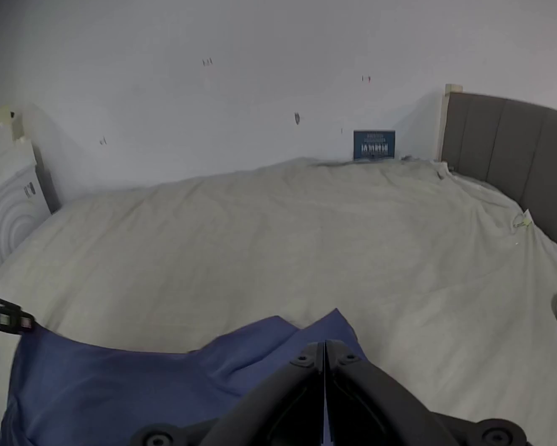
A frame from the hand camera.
(1) quick check: the spot at pixel 373,61 or the spot at pixel 498,199 closer to cam?
a: the spot at pixel 498,199
b: the spot at pixel 373,61
Solution: a
(2) Quick one: depth of the spot at pixel 137,332?
a: 66.4 centimetres
b: 142.8 centimetres
c: 30.9 centimetres
d: 14.4 centimetres
Solution: c
(3) Could you check which is nearer to the camera, the spot at pixel 526,325 or the spot at pixel 412,425?
a: the spot at pixel 412,425
b: the spot at pixel 526,325
Solution: a
(4) In this photo, does the spot at pixel 480,177 lie less than 30 centimetres from the point the shot was taken from?
a: Yes
b: No
Solution: b
(5) What's the depth to the spot at pixel 461,196?
a: 26.9 centimetres
b: 9.0 centimetres
c: 15.5 centimetres
d: 46.6 centimetres
Solution: d
(6) Distance between the spot at pixel 498,199 and the spot at pixel 373,61 please
a: 67.4 centimetres
b: 139.5 centimetres
Solution: a
(7) In the actual world, the spot at pixel 526,325 is how far from the spot at pixel 137,332?
a: 56.9 centimetres
b: 26.4 centimetres
c: 83.6 centimetres
d: 38.8 centimetres
Solution: a
